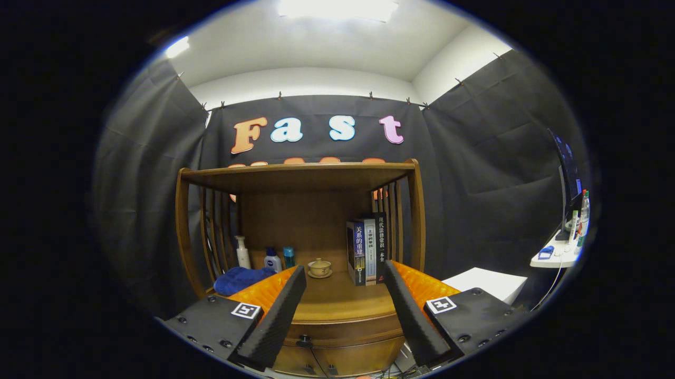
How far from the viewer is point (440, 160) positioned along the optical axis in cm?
118.9

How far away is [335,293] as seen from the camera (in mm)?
435

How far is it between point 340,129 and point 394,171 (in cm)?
89.5

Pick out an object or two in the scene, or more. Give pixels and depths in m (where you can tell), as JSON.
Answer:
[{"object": "folded blue towel", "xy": [240, 279], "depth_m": 0.360}, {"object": "white pump bottle", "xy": [243, 252], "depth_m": 0.516}, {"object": "white desk", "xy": [553, 258]}, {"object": "small lidded teacup", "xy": [319, 267], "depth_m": 0.555}]

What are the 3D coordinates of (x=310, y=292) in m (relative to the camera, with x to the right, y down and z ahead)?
(-0.100, 0.367, 0.432)

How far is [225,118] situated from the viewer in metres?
1.01

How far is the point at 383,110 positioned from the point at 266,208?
1241 millimetres

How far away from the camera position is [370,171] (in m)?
0.36

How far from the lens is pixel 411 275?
110 millimetres

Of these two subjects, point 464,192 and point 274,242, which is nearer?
point 274,242

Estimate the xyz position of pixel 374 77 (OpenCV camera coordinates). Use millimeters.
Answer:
(413, -1663, 1662)

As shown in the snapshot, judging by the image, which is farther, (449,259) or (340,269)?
(449,259)

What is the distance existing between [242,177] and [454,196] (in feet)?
4.18

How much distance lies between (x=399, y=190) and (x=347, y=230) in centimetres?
28.2

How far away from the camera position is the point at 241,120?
1.03m

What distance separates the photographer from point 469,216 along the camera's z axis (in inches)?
36.93

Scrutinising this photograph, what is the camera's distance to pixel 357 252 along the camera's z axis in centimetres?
46.7

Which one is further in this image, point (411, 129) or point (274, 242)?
point (411, 129)
